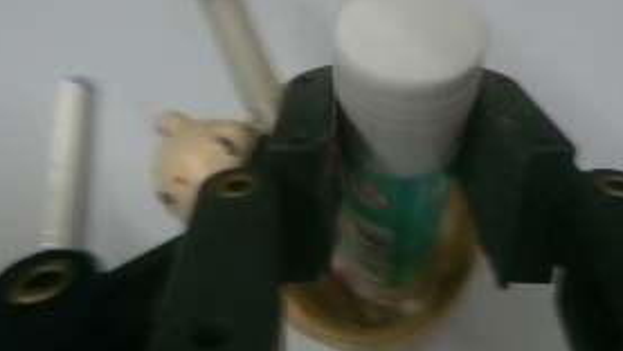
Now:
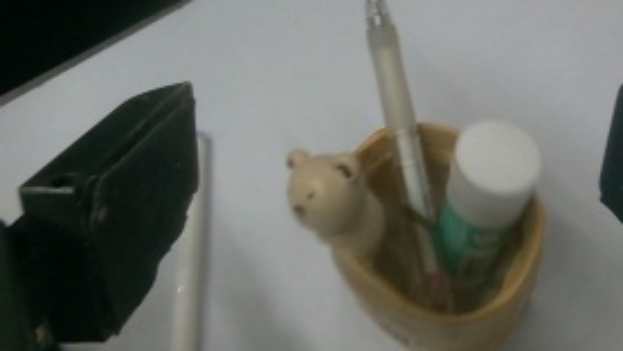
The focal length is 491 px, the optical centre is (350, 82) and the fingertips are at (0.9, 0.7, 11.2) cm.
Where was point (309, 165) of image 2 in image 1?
[186, 135]
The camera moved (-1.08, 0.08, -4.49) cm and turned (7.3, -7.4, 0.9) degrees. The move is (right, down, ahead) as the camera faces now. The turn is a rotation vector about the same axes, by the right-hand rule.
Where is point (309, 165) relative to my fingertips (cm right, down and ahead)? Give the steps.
In image 1: (186, 135)
Lens distortion: small
Without the rotation = (186, 135) rotated by (-7.3, 7.4, -0.9) degrees = (253, 199)
Shift in x = 253 - 309 = -56 px
Pixels from centre = 253 - 350 = -97 px
Depth = (focal length × move right - pixels from centre × move ahead) / shift = (491 × (-1.08) - (-97) × (-4.49)) / (-56) = (-530.28 - 435.53) / (-56) = -965.81 / (-56) = 17.2 cm
Right of the camera = (x - centre x) × depth / focal length = (309 - 350) × 17.2 / 491 = -1.4 cm
Down from the camera = (y - centre y) × depth / focal length = (165 - 82) × 17.2 / 491 = 2.9 cm
From the fingertips = (right, down, depth) - fingertips = (-1.4, 2.9, 17.2) - (0.9, 0.7, 11.2) = (-2.3, 2.2, 6.0) cm
Between the fingers? no
